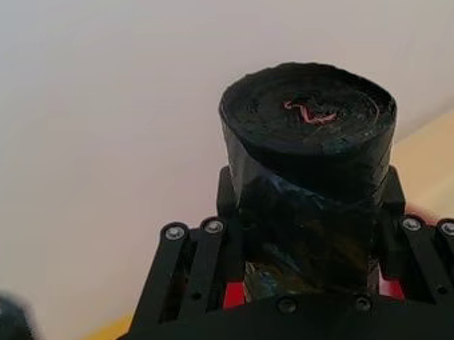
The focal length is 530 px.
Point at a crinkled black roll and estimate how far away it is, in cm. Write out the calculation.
Position in the image: (307, 127)
Edge pixels: (234, 183), (386, 173)
Apparent size = √((386 − 234)² + (183 − 173)²) = 152 px
Actual size ≈ 4.2 cm
Depth = focal length × actual size / apparent size = 530 × 4.2 / 152 = 14.6 cm
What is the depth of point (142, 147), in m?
0.377
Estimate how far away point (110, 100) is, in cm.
35.4
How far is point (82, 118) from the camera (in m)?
0.345
